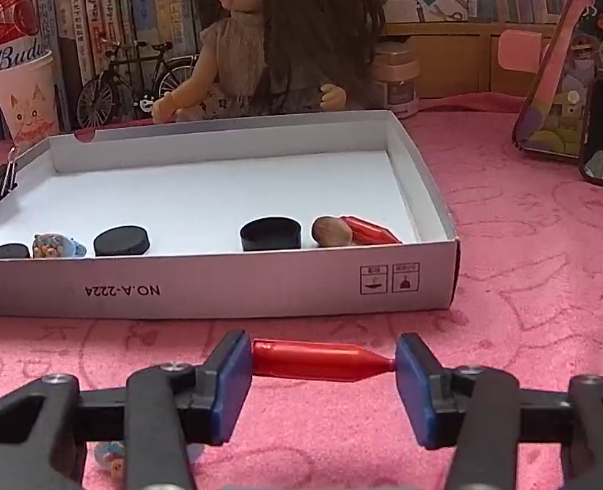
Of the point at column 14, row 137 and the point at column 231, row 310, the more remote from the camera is the point at column 14, row 137.
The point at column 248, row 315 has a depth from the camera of 245mm.
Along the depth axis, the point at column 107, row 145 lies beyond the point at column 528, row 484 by 292mm.
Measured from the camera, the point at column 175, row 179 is 411mm away.
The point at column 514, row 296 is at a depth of 247mm.
